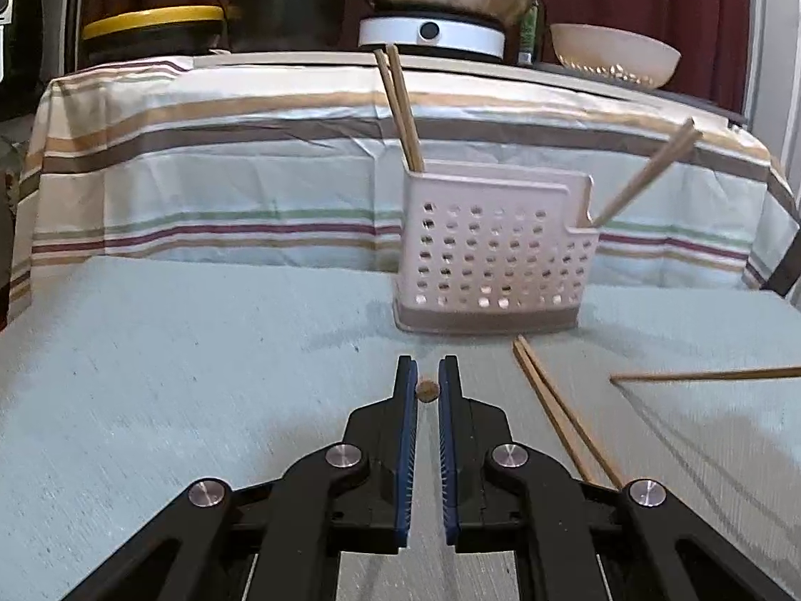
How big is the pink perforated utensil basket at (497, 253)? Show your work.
Actual size ≈ 15.9 cm
Opposite edges: (490, 333), (504, 166)
Size in the image = √((504 - 490)² + (333 - 166)²) = 168 px
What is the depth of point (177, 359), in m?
0.321
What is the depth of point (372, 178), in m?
0.559
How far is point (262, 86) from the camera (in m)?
0.521
